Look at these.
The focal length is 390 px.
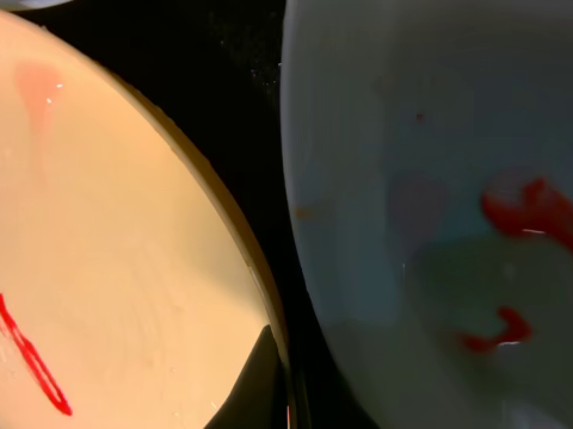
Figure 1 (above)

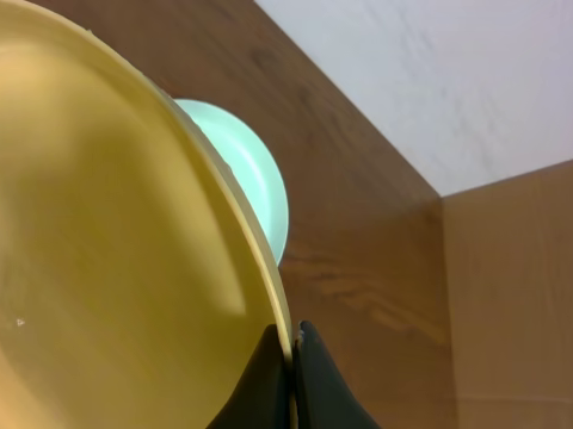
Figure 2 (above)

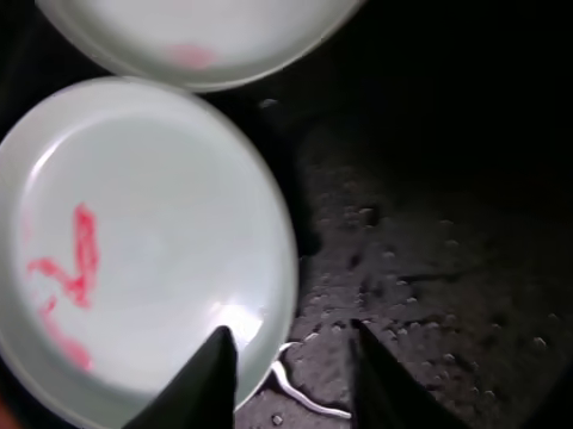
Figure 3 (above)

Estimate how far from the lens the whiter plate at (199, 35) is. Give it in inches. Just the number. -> 7.3
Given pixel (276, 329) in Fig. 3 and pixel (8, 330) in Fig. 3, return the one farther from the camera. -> pixel (8, 330) in Fig. 3
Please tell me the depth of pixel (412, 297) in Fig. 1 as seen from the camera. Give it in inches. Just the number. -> 3.2
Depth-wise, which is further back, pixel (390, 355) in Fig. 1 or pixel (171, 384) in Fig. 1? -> pixel (171, 384) in Fig. 1
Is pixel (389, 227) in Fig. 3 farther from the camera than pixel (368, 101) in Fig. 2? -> No.
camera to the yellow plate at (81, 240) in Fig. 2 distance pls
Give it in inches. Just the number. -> 5.0
